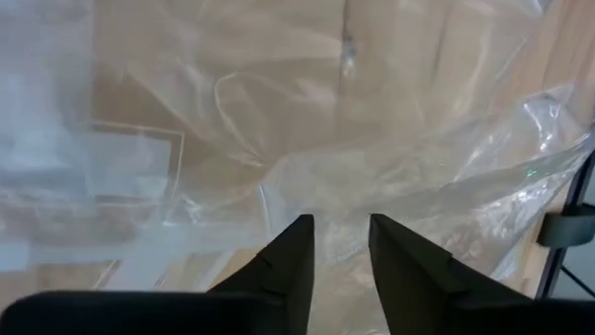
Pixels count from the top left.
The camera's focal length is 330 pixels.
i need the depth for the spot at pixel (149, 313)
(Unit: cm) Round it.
Roughly 3 cm.
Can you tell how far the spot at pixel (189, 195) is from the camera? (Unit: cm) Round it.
I'd estimate 12 cm.
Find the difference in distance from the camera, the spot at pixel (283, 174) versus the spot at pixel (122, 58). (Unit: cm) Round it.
Depth difference is 3 cm.
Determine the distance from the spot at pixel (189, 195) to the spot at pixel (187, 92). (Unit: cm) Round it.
It comes to 4 cm.
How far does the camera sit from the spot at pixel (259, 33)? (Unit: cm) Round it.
I'd estimate 12 cm.
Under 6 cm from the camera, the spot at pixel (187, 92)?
no
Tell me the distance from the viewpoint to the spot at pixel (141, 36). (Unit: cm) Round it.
It's 11 cm away.
